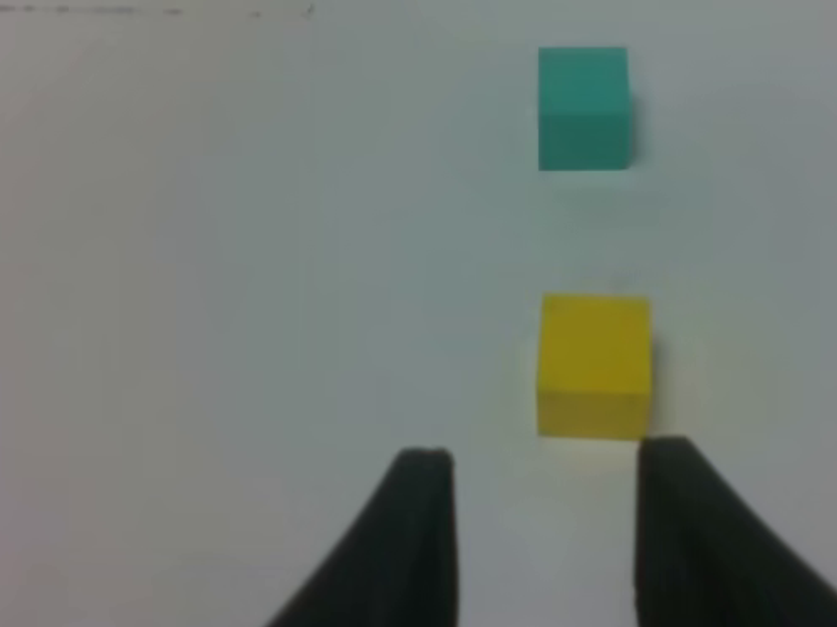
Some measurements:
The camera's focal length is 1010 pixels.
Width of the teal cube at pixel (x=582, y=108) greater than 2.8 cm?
yes
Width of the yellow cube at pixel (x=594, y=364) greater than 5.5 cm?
no
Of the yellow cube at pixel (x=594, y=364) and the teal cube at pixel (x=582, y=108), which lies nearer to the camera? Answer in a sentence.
For the yellow cube at pixel (x=594, y=364) versus the teal cube at pixel (x=582, y=108), closer to the camera is the yellow cube.
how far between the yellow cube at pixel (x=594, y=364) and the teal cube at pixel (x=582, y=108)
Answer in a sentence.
Measured in 3D, the distance from the yellow cube at pixel (x=594, y=364) to the teal cube at pixel (x=582, y=108) is 119 mm.
